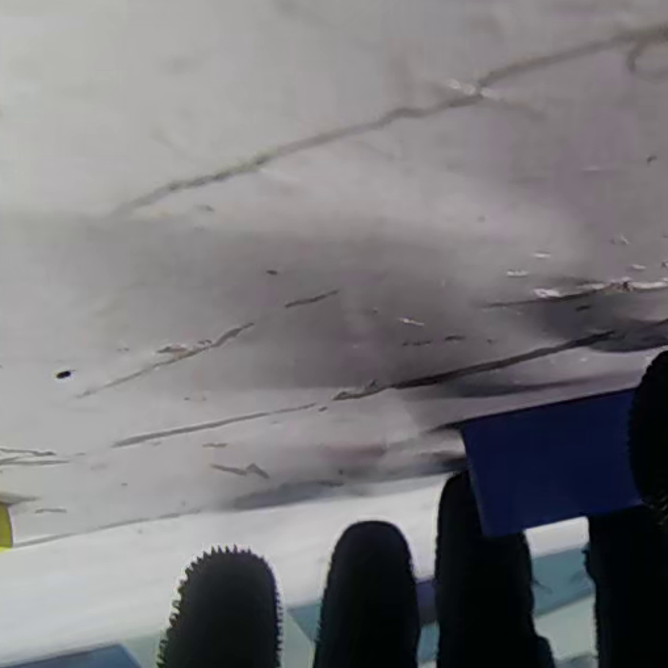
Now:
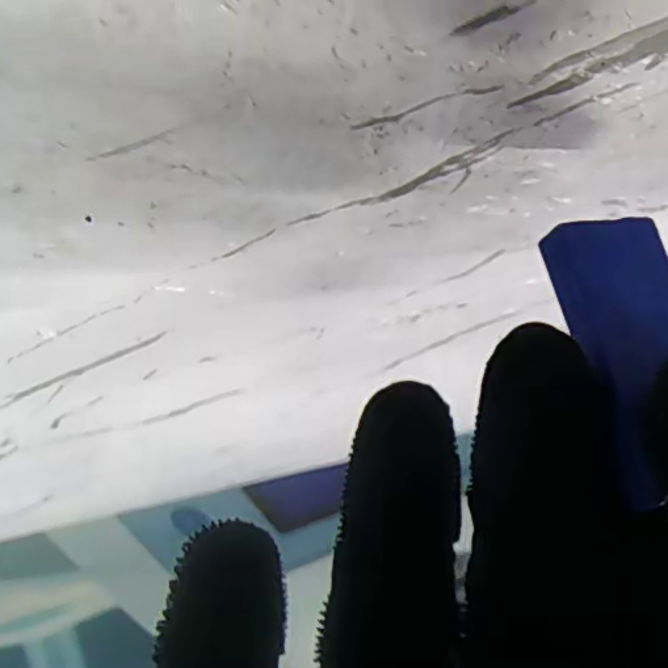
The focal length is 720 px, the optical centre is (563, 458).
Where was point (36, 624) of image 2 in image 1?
out of view
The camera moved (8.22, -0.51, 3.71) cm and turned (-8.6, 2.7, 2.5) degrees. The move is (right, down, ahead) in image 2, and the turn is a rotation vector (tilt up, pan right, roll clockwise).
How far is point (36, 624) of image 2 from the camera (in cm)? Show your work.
In image 1: out of view, so can't triangulate
Depth ≈ 45.1 cm
